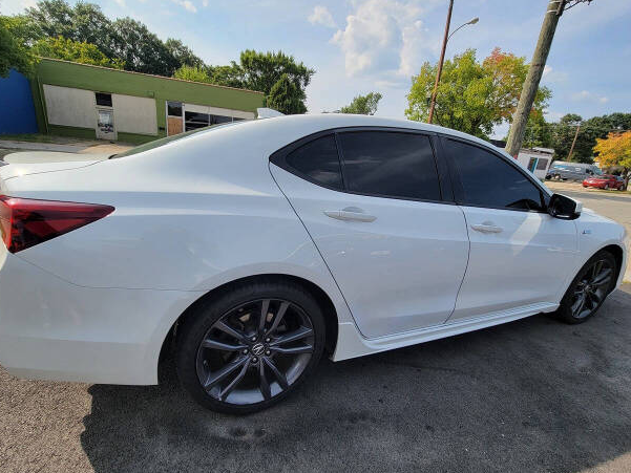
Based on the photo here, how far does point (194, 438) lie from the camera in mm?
1685

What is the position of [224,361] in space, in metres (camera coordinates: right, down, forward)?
(-0.51, 0.69, 1.84)

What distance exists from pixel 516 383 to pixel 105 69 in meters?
24.9

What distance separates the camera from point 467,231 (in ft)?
7.19

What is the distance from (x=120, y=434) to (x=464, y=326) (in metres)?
2.22

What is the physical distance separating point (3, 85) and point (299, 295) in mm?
24789

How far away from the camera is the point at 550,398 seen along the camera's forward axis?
226cm

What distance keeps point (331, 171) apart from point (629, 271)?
248 inches

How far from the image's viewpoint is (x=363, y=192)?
75.7 inches

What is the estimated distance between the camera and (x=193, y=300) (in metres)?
1.51

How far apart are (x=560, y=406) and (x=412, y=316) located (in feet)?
3.75

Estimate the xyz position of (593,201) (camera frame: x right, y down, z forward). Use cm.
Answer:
(1509, -187, 1841)

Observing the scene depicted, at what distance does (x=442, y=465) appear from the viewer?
5.52ft

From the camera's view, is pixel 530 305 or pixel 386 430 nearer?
pixel 386 430

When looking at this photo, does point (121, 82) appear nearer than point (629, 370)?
No

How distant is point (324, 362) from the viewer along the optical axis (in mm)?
2428

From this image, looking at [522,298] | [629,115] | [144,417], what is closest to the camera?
[144,417]

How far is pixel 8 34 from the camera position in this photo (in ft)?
49.7

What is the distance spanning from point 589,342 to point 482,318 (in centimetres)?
141

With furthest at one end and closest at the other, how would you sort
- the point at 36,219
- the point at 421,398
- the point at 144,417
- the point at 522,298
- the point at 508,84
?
the point at 508,84 > the point at 522,298 > the point at 421,398 > the point at 144,417 > the point at 36,219

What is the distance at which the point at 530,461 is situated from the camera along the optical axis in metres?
1.75

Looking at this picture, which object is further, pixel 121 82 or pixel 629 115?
pixel 629 115

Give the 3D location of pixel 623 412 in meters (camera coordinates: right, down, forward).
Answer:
(2.02, 1.16, 2.21)
